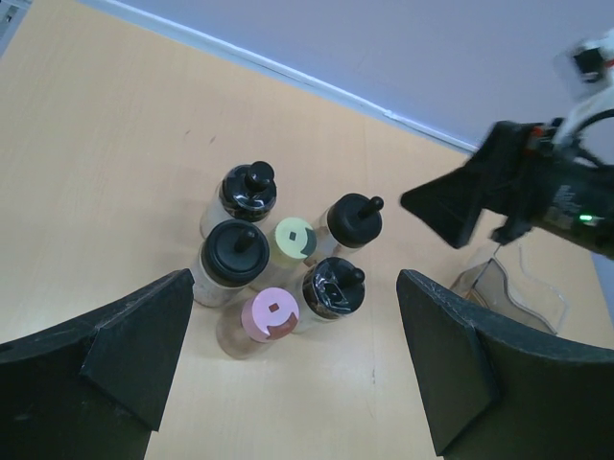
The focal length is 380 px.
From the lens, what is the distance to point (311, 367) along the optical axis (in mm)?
451

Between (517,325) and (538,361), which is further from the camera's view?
(517,325)

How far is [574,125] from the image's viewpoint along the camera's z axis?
26.0 centimetres

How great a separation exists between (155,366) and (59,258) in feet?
1.099

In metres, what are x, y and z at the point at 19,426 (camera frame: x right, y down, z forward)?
(-0.050, 0.033, 0.064)

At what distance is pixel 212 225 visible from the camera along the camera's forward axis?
416 millimetres

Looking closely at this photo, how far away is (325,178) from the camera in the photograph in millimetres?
572

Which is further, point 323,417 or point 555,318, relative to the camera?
point 555,318

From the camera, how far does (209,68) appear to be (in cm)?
55.4

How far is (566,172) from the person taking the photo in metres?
0.266

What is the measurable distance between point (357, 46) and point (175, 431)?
0.582m

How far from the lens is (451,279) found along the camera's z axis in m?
0.608

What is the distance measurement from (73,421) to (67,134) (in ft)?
1.472

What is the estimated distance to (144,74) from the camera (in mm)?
502

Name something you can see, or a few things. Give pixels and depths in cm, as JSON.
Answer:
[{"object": "pink cap", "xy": [269, 314], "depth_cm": 34.1}]

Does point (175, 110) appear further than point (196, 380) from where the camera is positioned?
Yes

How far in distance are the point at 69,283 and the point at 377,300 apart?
374 millimetres

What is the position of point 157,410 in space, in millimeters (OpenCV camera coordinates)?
(-48, 55, 117)
